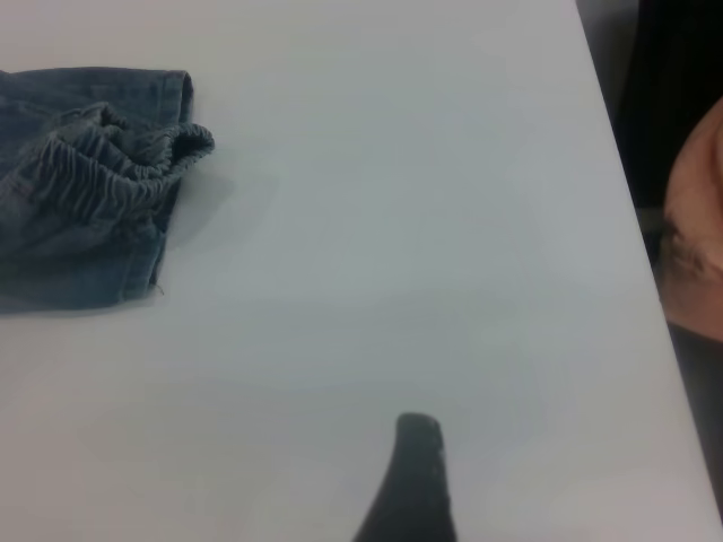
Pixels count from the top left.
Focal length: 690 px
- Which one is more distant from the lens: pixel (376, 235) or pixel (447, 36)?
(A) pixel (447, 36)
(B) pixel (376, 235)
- A
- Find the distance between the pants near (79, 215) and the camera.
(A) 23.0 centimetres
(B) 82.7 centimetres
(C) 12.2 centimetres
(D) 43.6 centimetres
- D
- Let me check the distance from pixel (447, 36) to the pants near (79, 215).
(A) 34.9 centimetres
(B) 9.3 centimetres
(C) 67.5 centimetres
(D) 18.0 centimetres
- A
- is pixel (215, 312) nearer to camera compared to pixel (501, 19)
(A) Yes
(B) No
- A
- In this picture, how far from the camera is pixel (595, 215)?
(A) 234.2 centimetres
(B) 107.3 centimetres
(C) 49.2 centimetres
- C
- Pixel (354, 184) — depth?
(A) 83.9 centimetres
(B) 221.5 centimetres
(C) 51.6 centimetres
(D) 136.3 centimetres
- C
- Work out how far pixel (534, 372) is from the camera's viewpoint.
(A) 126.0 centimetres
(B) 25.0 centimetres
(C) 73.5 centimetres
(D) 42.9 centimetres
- D
